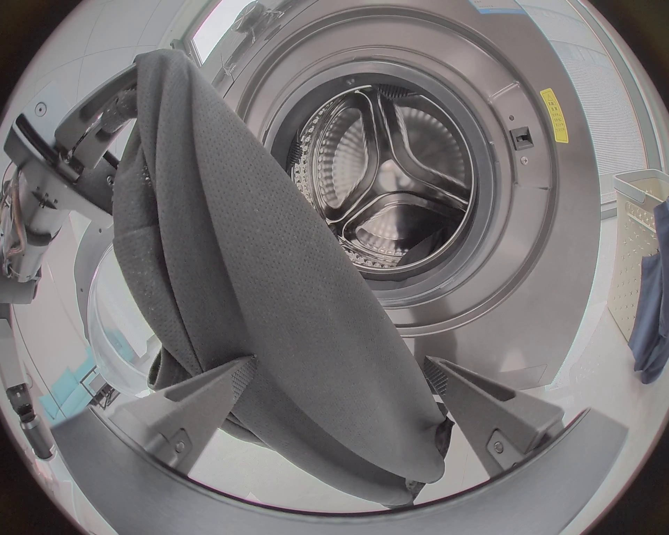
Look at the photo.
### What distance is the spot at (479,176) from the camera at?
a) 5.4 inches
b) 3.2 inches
a

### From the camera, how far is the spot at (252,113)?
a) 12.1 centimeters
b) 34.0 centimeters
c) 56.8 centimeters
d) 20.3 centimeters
d

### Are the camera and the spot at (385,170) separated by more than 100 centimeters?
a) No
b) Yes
a

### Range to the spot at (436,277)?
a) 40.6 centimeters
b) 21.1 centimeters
b

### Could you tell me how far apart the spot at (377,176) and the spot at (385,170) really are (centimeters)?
2.4 centimeters

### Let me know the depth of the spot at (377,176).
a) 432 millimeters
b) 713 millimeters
a

